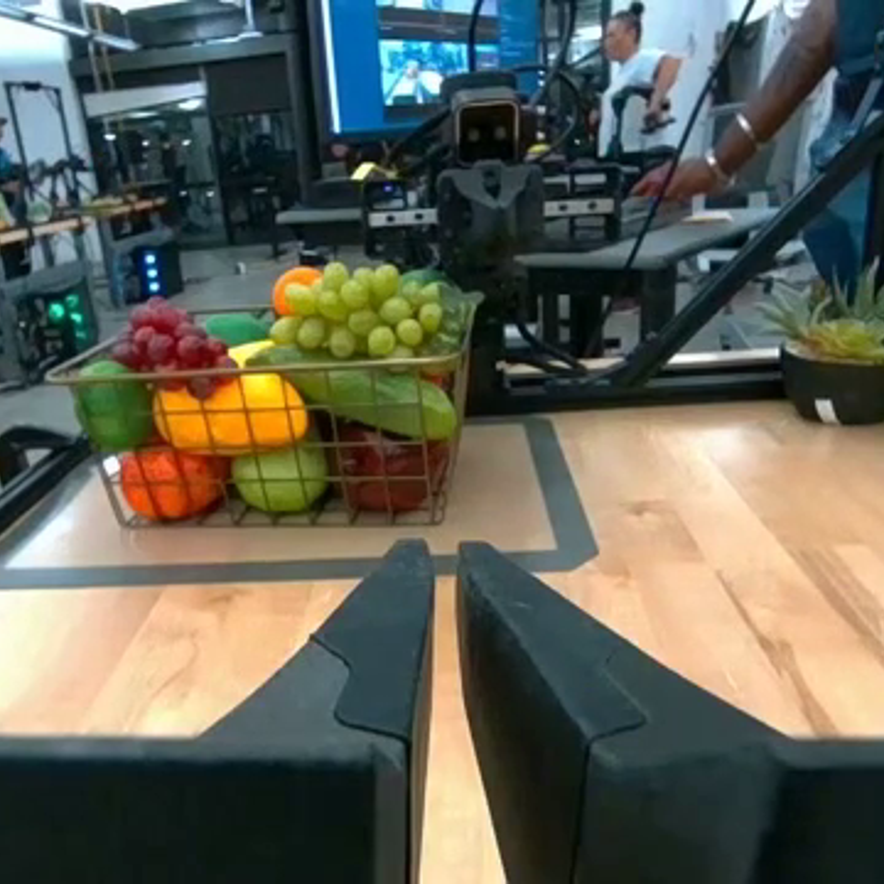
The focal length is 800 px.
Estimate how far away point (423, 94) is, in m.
1.519
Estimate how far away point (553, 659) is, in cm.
7.2
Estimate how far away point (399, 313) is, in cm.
50.3
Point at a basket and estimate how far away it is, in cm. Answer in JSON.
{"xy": [317, 443], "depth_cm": 53.7}
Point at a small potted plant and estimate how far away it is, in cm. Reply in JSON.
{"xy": [850, 330], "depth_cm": 63.2}
